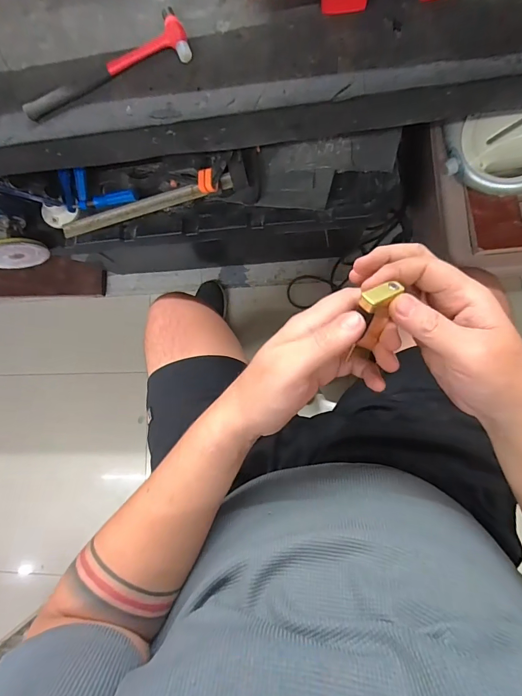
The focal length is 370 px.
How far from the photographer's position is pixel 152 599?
32.0 centimetres

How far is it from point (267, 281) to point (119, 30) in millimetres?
753

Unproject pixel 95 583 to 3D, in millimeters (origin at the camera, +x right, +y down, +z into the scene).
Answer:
(-141, 200, 312)

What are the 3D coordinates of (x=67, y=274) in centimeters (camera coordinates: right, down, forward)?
(-62.0, -23.6, 117.1)

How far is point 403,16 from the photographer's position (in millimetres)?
335

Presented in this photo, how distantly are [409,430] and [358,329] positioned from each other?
0.260 metres

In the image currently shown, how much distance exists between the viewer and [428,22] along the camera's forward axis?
331 mm

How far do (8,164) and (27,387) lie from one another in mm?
1058

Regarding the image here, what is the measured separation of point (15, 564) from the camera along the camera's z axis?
1.262 metres

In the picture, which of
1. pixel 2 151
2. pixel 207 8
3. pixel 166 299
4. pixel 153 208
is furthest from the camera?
pixel 153 208

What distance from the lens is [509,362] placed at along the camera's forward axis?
0.829 ft

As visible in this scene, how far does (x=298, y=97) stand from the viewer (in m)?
0.347

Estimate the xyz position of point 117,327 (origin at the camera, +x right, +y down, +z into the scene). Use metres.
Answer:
(-0.533, -0.077, 1.360)

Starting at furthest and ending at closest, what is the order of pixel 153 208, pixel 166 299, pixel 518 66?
pixel 153 208 → pixel 166 299 → pixel 518 66

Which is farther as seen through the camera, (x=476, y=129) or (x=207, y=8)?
(x=476, y=129)

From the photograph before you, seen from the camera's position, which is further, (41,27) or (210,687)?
(41,27)

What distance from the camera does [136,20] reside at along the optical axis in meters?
0.378

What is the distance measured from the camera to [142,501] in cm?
32.4

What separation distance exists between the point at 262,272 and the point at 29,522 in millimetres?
1190

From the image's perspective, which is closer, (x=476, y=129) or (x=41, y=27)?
(x=41, y=27)

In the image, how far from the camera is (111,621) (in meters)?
0.307

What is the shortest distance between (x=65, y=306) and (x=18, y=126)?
983 mm

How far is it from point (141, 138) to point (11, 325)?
3.706 ft
